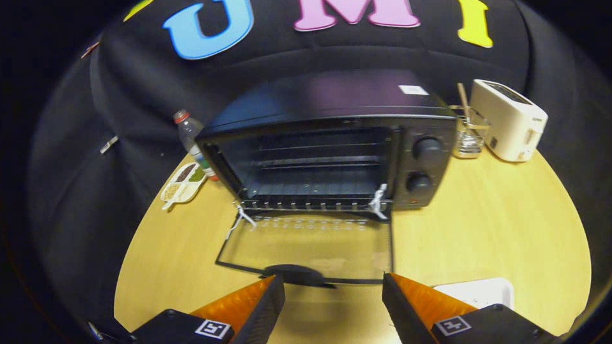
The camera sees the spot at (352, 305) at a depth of 20.5 centimetres.
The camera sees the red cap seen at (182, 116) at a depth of 34.5 centimetres.
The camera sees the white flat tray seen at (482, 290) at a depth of 14.3 centimetres.
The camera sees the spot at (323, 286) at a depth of 23.6 centimetres.
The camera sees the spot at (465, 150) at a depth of 34.0 centimetres.
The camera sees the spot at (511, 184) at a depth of 26.2 centimetres.
